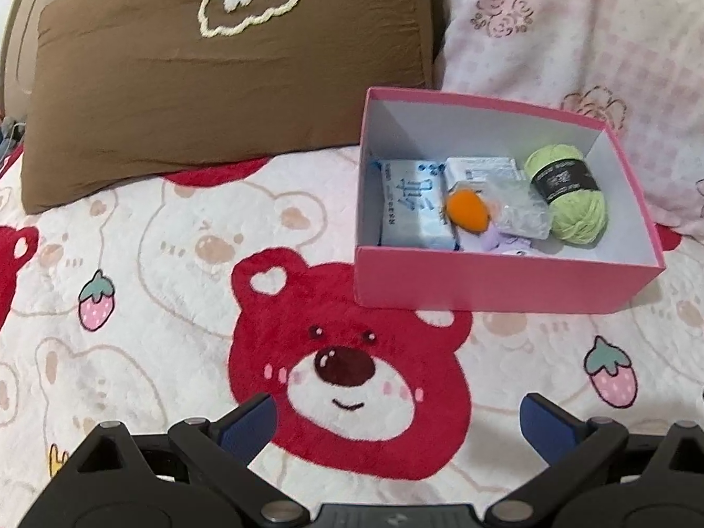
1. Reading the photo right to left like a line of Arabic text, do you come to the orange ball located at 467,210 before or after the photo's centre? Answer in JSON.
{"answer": "before"}
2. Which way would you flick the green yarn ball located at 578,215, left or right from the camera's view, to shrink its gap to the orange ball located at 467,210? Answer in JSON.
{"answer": "left"}
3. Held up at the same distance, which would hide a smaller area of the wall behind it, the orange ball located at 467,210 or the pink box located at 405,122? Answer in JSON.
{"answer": "the orange ball"}
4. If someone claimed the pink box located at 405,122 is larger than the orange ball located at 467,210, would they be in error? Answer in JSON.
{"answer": "no"}
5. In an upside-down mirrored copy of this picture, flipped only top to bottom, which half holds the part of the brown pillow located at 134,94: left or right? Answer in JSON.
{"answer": "left"}
